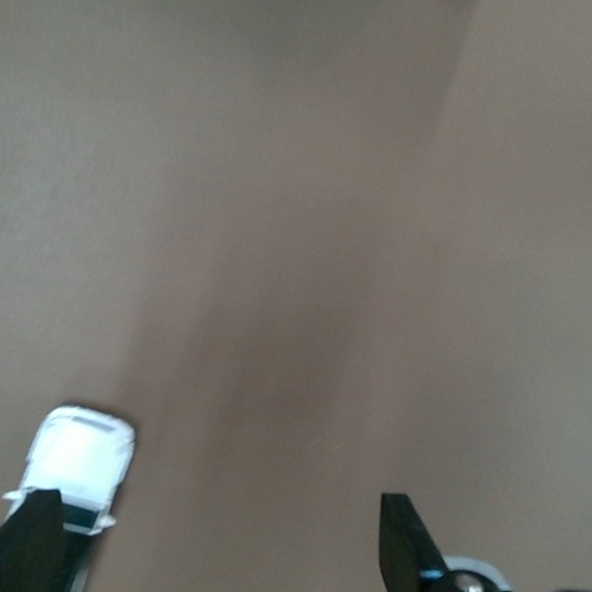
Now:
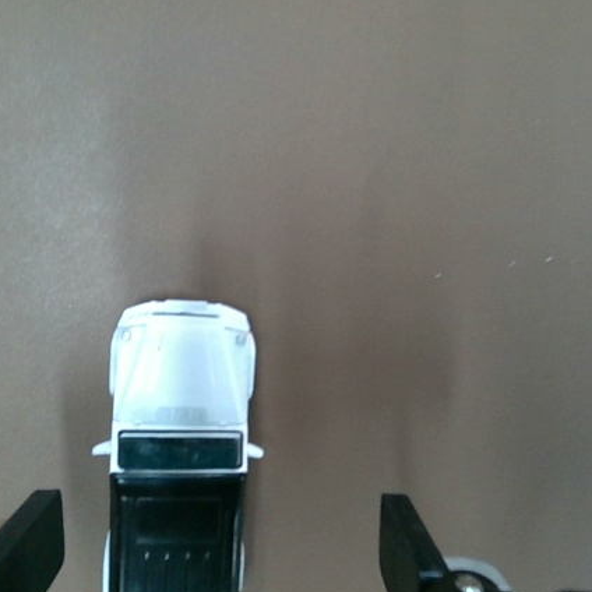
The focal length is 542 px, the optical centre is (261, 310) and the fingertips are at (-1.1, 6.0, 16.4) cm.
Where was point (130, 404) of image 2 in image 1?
[39, 472]
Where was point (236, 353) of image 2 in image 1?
[116, 457]
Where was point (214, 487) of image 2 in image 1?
[75, 538]
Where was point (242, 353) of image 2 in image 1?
[119, 459]
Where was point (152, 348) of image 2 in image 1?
[64, 440]
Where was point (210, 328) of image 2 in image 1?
[105, 437]
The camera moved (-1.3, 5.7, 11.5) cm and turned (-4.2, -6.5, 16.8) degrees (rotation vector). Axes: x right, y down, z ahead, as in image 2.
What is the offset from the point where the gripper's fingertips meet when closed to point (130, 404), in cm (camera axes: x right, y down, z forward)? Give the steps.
Same point in image 1: (39, 472)
Lens distortion: small
Without the rotation = (39, 472) rotated by (4.2, 6.5, -16.8) degrees = (158, 470)
Parallax in y = 470 - 404 = 66 px
Pixels from centre = 470 - 310 = 160 px
Depth = (focal length * move down - pixels from centre * move ahead) / parallax = (542 * 5.7 - 160 * 11.5) / 66 = (3089.4 - 1840) / 66 = 1249.4 / 66 = 18.9 cm
Right of the camera = (x - centre x) * depth / focal length = (130 - 261) * 18.9 / 542 = -4.6 cm
Down from the camera = (y - centre y) * depth / focal length = (404 - 310) * 18.9 / 542 = 3.3 cm
Offset = (right, down, depth) - fingertips = (-4.6, 3.3, 18.9) - (-1.1, 6.0, 16.4) = (-3.5, -2.7, 2.5) cm
Is that point where the fingertips would close? no
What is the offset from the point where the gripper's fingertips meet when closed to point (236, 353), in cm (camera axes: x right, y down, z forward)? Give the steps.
Same point in image 1: (116, 457)
Lens distortion: small
Without the rotation = (116, 457) rotated by (4.2, 6.5, -16.8) degrees = (222, 439)
Parallax in y = 439 - 353 = 86 px
Pixels from centre = 439 - 310 = 129 px
Depth = (focal length * move down - pixels from centre * move ahead) / parallax = (542 * 5.7 - 129 * 11.5) / 86 = (3089.4 - 1483.5) / 86 = 1605.9 / 86 = 18.7 cm
Right of the camera = (x - centre x) * depth / focal length = (236 - 261) * 18.7 / 542 = -0.9 cm
Down from the camera = (y - centre y) * depth / focal length = (353 - 310) * 18.7 / 542 = 1.5 cm
Offset = (right, down, depth) - fingertips = (-0.9, 1.5, 18.7) - (-1.1, 6.0, 16.4) = (0.2, -4.5, 2.3) cm
Is that point where the fingertips would close? no
